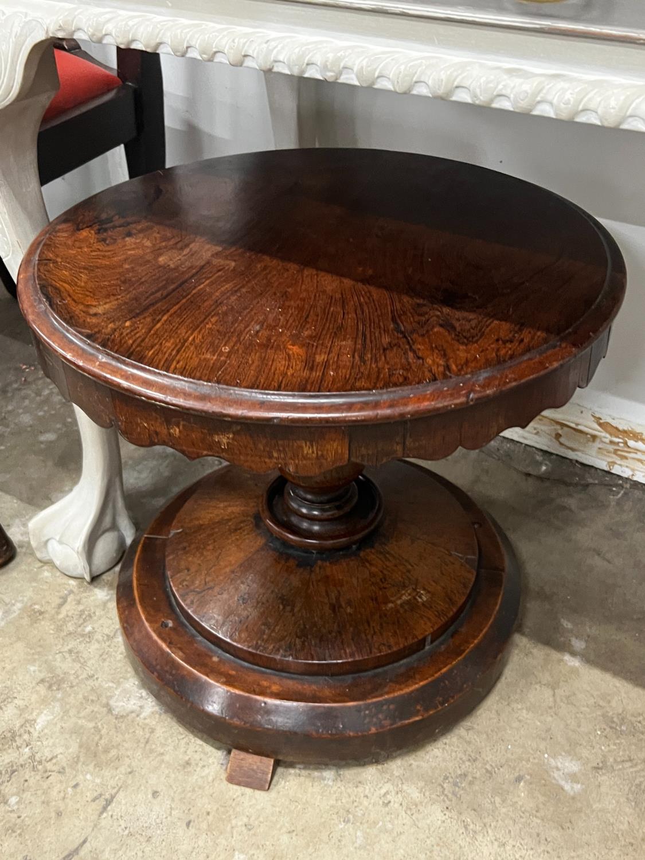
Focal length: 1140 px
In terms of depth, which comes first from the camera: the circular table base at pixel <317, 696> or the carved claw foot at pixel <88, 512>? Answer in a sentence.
The circular table base is closest.
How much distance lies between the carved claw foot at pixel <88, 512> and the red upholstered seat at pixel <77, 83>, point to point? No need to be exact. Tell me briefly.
2 feet
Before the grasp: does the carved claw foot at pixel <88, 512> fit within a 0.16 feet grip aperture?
Nope
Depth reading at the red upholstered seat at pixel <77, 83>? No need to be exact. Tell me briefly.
Looks like 5 feet.
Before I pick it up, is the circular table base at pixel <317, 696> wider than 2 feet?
Nope
